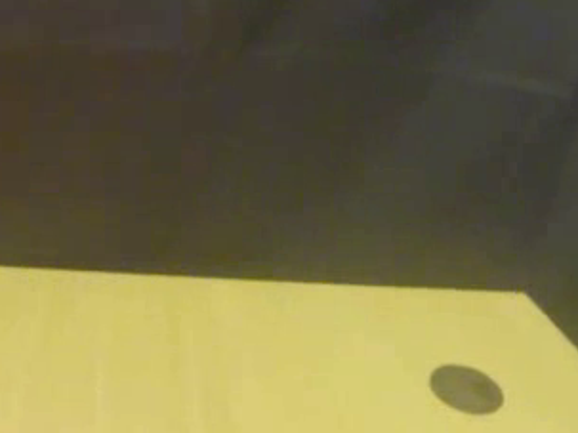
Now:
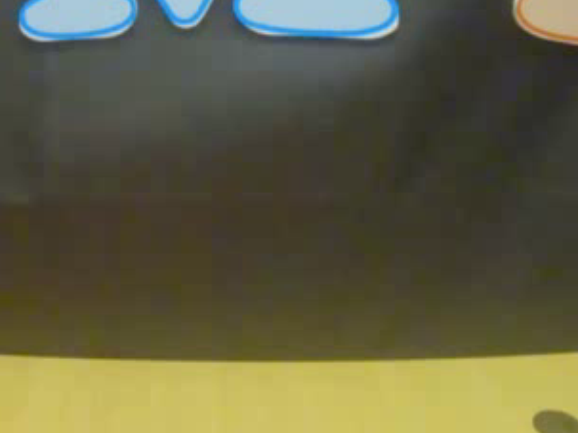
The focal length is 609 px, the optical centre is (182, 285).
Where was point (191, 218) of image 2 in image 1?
out of view
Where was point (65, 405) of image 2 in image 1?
out of view
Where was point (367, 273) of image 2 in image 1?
[200, 158]
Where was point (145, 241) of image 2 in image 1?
out of view
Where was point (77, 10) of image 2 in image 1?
out of view
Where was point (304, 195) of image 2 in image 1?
[111, 47]
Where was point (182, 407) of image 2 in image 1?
out of view
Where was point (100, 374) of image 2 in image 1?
out of view
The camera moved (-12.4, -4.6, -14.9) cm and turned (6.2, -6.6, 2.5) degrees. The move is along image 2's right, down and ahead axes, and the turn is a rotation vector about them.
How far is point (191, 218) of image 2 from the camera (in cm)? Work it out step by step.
In image 1: out of view, so can't triangulate
Depth by eye ≈ 57.0 cm
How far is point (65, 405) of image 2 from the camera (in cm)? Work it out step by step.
In image 1: out of view, so can't triangulate
Depth by eye ≈ 53.5 cm
